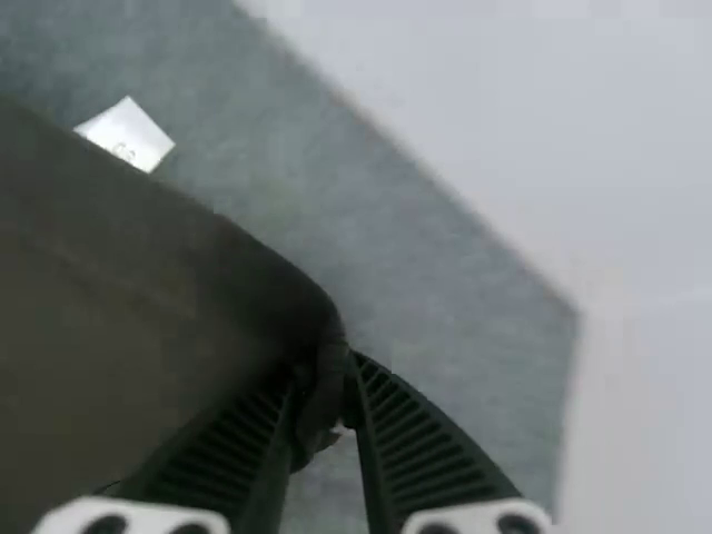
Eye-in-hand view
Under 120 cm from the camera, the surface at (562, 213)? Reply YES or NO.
YES
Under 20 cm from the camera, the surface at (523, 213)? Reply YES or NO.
NO
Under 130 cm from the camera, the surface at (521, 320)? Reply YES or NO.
YES
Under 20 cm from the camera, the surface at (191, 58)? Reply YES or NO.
NO
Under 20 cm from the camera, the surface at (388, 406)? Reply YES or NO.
YES
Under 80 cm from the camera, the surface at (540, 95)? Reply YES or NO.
YES
